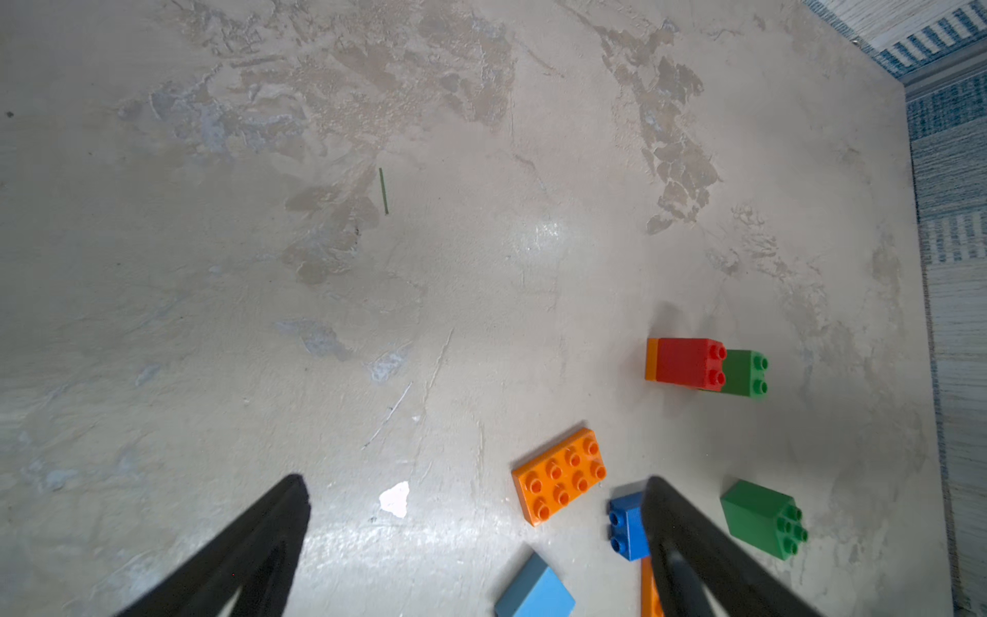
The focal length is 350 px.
How long is the orange lego brick located at (563, 472), measured along its longest visible side? No need to be exact.
I'd guess 6 centimeters.

Say the depth of the narrow green brick located at (745, 365). No need to be exact.
Its depth is about 24 centimeters.

will need to grip the orange lego brick located at (563, 472), how wide is it
No need to be exact.
The orange lego brick located at (563, 472): about 3 centimeters.

Please tell me the depth of the orange lego brick located at (563, 472) as seen from the camera. No need to be exact.
I'd say 22 centimeters.

